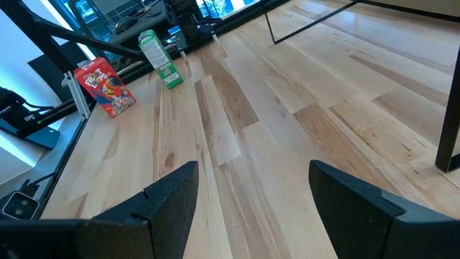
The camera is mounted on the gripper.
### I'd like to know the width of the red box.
~7.1cm

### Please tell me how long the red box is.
~12.8cm

